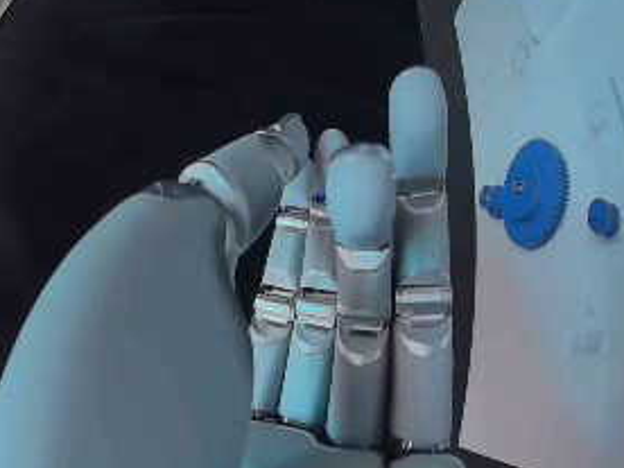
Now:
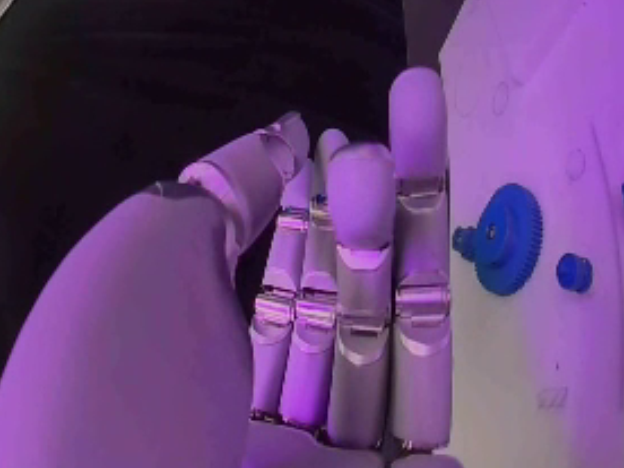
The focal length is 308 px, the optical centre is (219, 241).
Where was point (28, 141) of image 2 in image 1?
[37, 134]
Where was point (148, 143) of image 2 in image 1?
[160, 126]
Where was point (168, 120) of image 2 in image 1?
[179, 102]
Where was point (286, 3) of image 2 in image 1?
out of view
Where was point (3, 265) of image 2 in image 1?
[19, 259]
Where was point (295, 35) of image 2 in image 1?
[302, 9]
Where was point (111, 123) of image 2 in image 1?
[122, 109]
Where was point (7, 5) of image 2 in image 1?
[9, 2]
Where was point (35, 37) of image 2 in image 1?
[38, 31]
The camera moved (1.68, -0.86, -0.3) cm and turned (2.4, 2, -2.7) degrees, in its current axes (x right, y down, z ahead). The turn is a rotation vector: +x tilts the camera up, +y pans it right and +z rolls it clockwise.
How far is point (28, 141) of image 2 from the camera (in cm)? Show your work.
Same point in image 1: (37, 134)
Lens distortion: too large to triangulate
Depth ≈ 89.8 cm
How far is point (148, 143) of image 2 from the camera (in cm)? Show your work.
Same point in image 1: (160, 126)
Lens distortion: too large to triangulate
Depth ≈ 78.6 cm
